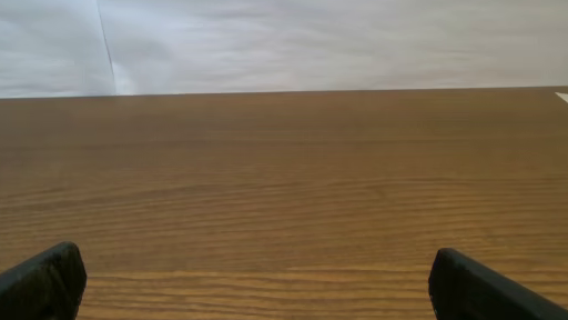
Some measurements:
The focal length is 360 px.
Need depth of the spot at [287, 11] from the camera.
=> 0.565 meters
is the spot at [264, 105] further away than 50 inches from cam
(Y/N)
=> N
